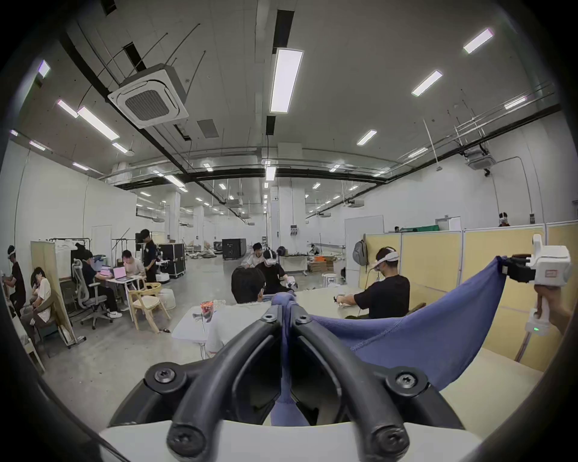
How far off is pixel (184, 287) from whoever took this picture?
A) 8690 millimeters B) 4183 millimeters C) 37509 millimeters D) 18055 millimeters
B
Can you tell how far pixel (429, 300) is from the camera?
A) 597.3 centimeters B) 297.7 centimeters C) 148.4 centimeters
C
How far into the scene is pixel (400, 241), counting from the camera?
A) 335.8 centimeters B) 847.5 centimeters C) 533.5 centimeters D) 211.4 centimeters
D
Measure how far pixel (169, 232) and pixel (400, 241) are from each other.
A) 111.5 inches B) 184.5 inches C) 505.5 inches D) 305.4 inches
D
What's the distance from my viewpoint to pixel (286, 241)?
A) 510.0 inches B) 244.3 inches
B
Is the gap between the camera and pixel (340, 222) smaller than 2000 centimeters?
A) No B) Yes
B
